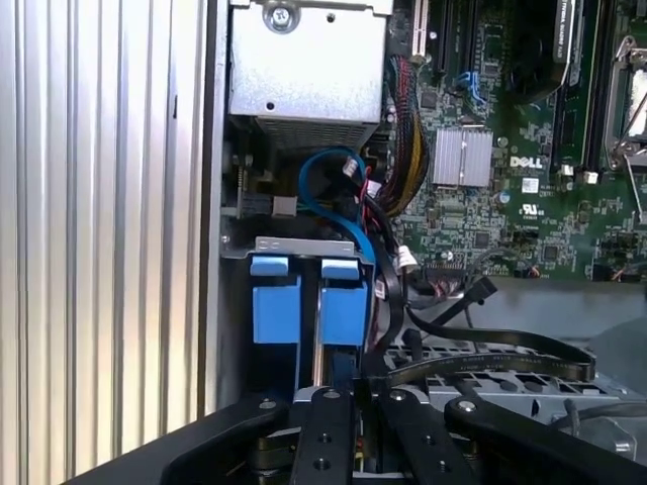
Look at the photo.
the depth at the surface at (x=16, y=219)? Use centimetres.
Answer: 32.1 cm.
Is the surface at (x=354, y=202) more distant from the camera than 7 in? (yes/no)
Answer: Yes.
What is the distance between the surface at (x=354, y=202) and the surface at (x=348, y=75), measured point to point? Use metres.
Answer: 0.091 m.
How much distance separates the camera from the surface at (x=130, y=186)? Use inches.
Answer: 12.7 in.
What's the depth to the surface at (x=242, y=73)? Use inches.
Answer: 6.3 in.
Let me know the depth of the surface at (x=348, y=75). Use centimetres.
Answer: 16.2 cm.
